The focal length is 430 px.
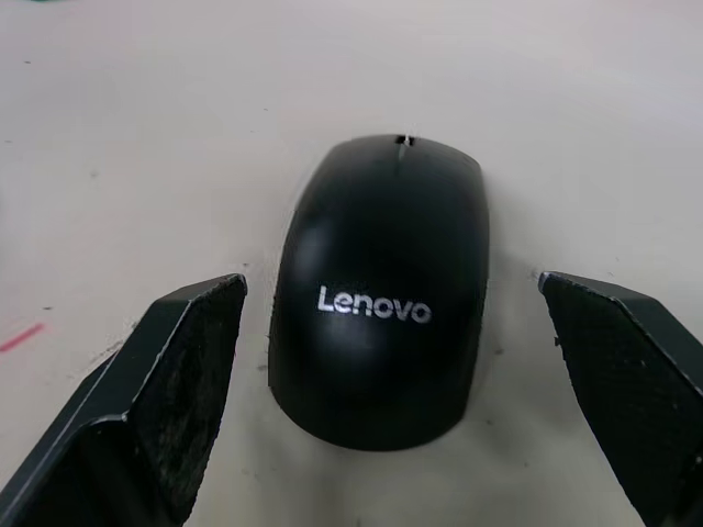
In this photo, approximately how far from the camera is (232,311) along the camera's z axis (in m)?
0.105

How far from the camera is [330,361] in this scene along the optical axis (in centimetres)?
9.6

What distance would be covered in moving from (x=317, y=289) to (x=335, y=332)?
0.011 meters

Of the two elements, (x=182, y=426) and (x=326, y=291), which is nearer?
(x=182, y=426)

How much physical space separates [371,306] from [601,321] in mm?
46

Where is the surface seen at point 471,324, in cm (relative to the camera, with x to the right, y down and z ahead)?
(3.0, 1.7, 10.6)

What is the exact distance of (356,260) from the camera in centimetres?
10.4

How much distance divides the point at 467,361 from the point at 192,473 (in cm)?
6.5

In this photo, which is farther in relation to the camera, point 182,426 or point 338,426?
point 338,426

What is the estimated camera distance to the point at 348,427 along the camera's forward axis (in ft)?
0.314

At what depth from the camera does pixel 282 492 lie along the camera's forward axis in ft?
0.331

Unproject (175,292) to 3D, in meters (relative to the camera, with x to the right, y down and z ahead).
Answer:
(-0.034, 0.007, 0.083)

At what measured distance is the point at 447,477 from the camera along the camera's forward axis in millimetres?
103

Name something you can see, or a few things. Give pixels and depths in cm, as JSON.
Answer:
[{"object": "cover", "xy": [378, 296], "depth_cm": 10.1}]

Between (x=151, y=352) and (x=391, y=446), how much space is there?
59 millimetres

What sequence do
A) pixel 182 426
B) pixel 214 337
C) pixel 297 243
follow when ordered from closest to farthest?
1. pixel 182 426
2. pixel 214 337
3. pixel 297 243

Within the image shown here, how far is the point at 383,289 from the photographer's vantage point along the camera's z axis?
0.334 ft

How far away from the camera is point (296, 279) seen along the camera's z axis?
10.7 cm
